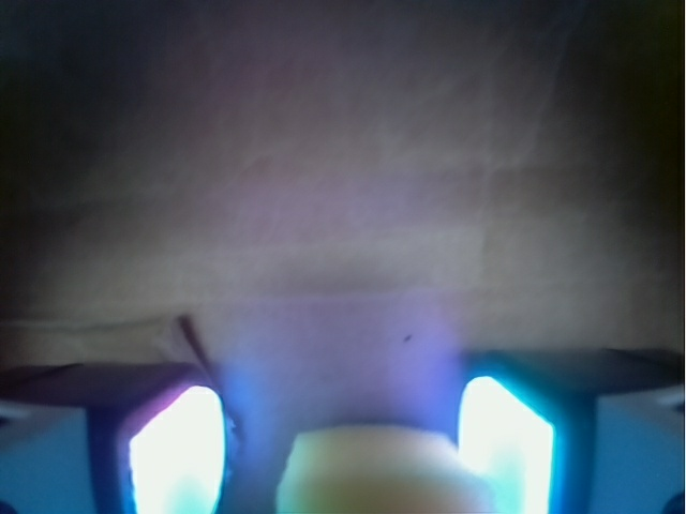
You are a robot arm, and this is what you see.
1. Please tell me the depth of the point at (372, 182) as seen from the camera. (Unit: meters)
0.068
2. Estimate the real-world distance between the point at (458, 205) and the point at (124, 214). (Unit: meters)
0.065
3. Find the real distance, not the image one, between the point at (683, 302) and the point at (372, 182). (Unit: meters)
0.072
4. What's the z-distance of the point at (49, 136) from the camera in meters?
0.067
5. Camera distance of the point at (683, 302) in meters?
0.068
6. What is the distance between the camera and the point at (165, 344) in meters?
0.069
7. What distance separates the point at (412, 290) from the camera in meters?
0.068
